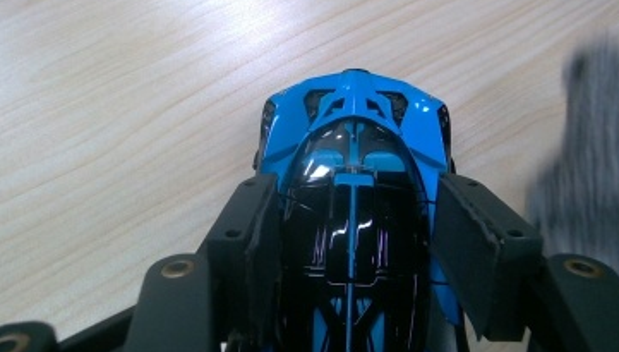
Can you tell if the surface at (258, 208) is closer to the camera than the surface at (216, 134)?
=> yes
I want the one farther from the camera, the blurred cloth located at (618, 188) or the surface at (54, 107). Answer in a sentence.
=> The surface at (54, 107) is further away.
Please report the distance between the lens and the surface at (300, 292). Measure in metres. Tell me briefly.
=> About 0.085 meters.
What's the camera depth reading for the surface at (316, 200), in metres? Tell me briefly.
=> 0.094 meters, roughly.
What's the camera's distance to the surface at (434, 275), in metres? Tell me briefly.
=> 0.089 meters or so.
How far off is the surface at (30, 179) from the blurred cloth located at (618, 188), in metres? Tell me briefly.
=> Roughly 0.236 meters in a straight line.
